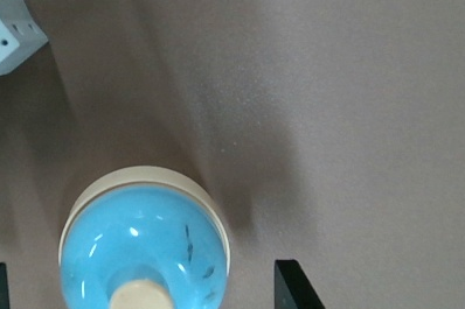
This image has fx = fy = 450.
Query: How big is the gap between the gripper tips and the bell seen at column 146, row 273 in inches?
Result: 1.0 inches.
